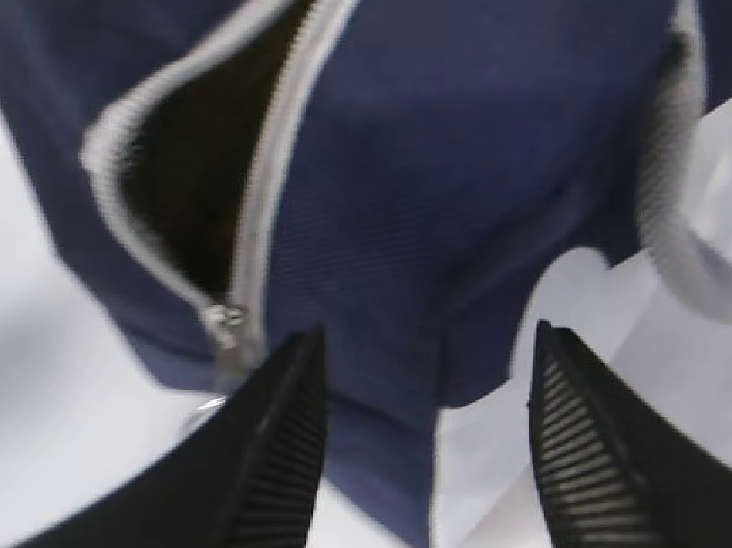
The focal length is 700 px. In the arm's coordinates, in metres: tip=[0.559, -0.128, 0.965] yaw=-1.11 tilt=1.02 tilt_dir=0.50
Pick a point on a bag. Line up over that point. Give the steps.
Bag: pixel (348, 125)
Spot straight below the gripper: (440, 482)
Error right in the image ≈ -0.012 m
Error up in the image ≈ 0.036 m
Image right, in the arm's axes = (cos(yaw), sin(yaw)) = (cos(-1.11), sin(-1.11)) = (0.445, -0.896)
Image up, in the arm's axes = (-sin(yaw), cos(yaw)) = (0.896, 0.445)
Move = error right × image right + error up × image up = -0.012 × (0.445, -0.896) + 0.036 × (0.896, 0.445) = (0.027, 0.027) m
Target = tip + move = (0.559, -0.128) + (0.027, 0.027) = (0.586, -0.101) m
Length of the move = √(0.027² + 0.027²) = 0.038 m
Lined up before moving (within 0.02 m)? 0.038 ≥ 0.02, so no
